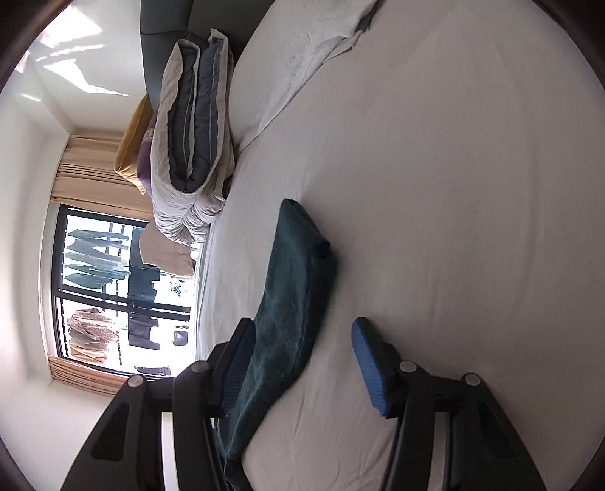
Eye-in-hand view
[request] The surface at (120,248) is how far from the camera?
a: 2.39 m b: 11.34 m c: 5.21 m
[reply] a
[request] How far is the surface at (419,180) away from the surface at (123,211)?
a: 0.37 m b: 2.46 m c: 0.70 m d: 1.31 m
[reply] b
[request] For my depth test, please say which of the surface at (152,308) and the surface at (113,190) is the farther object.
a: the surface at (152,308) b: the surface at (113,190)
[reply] a
